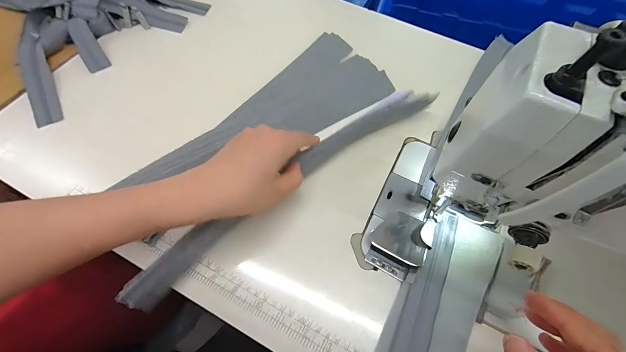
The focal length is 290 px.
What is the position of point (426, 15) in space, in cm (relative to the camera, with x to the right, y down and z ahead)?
(36.7, -51.7, 93.0)

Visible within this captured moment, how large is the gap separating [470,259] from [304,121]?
256 mm

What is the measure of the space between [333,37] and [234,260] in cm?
37.0

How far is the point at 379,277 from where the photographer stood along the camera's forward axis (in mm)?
309

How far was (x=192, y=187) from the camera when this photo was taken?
9.29 inches

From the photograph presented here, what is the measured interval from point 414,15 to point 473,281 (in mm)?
908

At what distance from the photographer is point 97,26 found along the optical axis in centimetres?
44.1

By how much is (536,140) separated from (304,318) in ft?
0.804

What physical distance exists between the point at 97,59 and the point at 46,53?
0.077 meters

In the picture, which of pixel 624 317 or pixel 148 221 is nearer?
pixel 148 221

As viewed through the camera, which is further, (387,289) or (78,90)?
(78,90)

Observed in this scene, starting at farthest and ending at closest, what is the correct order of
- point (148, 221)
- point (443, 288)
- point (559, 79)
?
1. point (443, 288)
2. point (148, 221)
3. point (559, 79)

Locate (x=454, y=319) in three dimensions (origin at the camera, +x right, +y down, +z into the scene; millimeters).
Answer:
(139, 141, 284)

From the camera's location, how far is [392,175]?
0.366 metres

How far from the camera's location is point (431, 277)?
11.84 inches

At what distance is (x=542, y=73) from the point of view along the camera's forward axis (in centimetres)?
14.9

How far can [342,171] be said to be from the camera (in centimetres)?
36.4

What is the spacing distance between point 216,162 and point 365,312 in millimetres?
208

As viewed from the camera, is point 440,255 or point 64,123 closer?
point 440,255

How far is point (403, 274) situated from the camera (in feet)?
1.009

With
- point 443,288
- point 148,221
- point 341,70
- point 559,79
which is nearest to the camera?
point 559,79

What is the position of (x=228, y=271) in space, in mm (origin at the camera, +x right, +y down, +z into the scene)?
(-89, 101, 304)

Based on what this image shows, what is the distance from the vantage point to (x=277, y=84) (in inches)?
16.05
